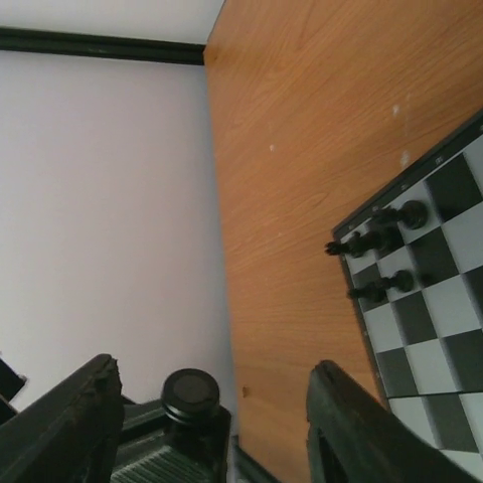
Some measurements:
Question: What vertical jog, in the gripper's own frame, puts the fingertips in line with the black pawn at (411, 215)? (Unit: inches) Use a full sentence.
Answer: The up/down move of the end effector in its own frame that lines it up with the black pawn at (411, 215) is 1 in down.

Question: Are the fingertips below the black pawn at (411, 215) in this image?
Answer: Yes.

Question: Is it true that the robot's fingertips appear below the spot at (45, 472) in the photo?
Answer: No.

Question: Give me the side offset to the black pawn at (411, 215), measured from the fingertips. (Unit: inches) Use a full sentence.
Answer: Relative to the jaws, the side-to-side position of the black pawn at (411, 215) is 5 in to the right.

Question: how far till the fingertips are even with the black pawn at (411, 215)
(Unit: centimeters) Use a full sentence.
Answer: Ignoring sideways offset, the black pawn at (411, 215) is ahead of the fingertips along the approach axis by 16 cm.

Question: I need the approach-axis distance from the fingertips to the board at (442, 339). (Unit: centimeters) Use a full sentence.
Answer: In the pointing direction, the distance still to close between the jaws and the board at (442, 339) is 12 cm.

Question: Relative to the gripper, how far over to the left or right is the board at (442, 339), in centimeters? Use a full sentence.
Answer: Lining my fingers up with the board at (442, 339) takes a sideways move of 14 cm to the right.

